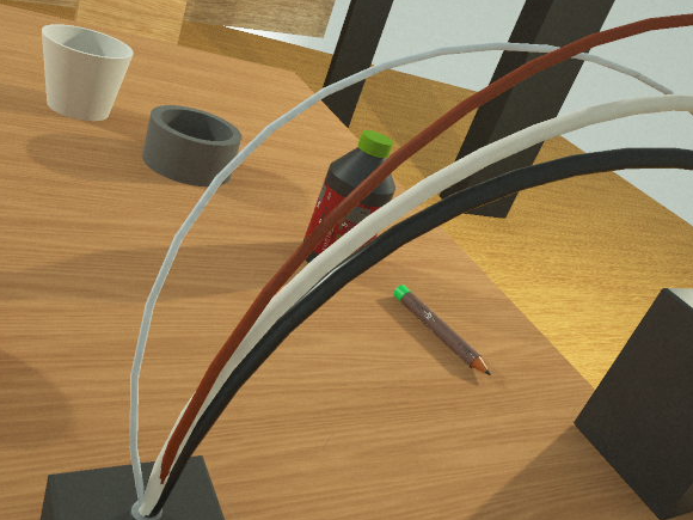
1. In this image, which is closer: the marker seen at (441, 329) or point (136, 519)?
Point (136, 519).
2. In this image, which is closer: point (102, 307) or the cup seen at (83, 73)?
Point (102, 307).
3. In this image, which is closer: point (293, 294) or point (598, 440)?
Point (293, 294).
